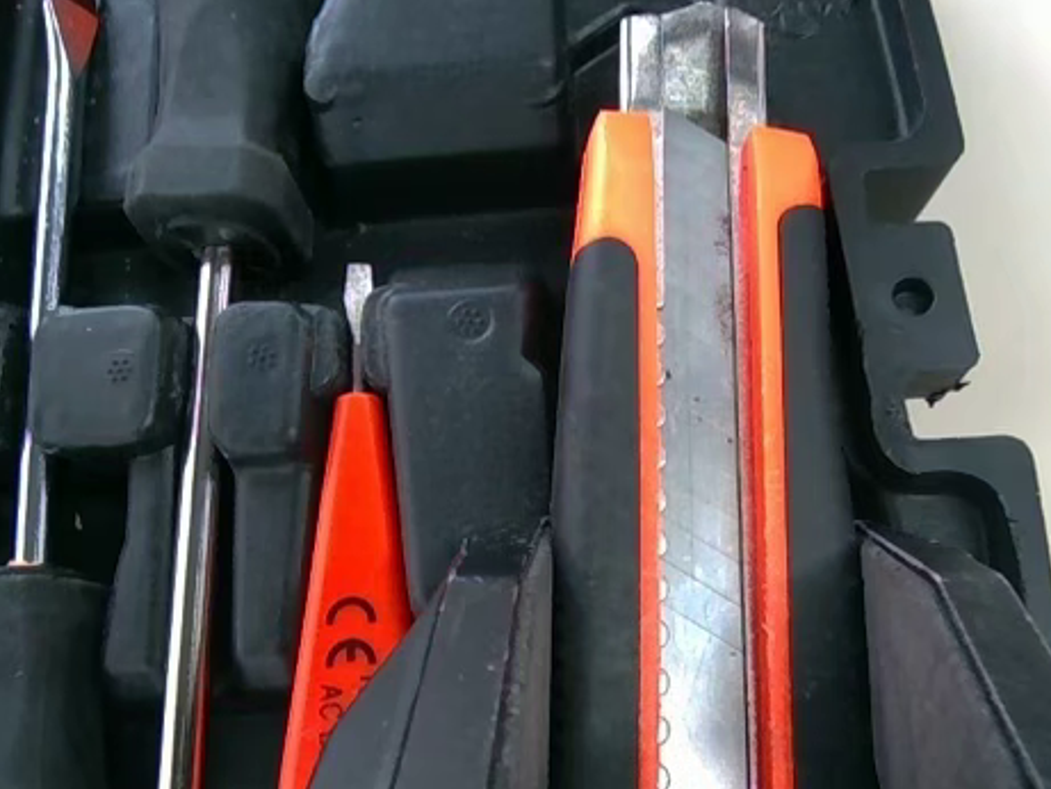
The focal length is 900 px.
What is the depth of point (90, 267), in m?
0.128
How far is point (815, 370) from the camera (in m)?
0.096
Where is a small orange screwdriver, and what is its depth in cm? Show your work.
Position in the image: (359, 605)
Opposite edges: (313, 561), (403, 573)
Size in the image = √((403 − 313)² + (573 − 561)²) = 91 px
Actual size ≈ 1.1 cm
Distance from the camera = focal length × actual size / size in the image = 900 × 1.1 / 91 = 10.9 cm
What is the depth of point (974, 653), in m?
0.067
